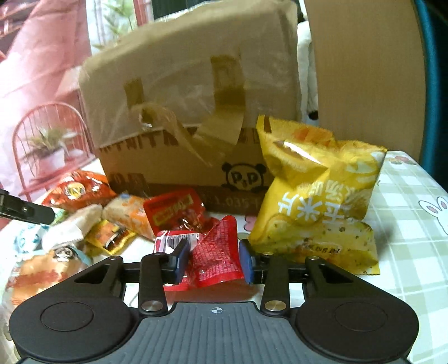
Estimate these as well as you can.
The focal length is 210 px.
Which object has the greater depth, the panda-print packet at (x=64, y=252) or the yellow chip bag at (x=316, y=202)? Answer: The panda-print packet, I'd say.
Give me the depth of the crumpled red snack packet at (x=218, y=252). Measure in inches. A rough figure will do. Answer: Estimated at 5 in.
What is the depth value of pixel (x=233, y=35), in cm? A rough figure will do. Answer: The depth is 14 cm.
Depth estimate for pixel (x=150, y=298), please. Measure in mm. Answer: Roughly 61 mm.
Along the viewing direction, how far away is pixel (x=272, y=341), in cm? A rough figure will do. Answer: Pixel (x=272, y=341) sits about 4 cm away.
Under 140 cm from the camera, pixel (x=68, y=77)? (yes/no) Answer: Yes.
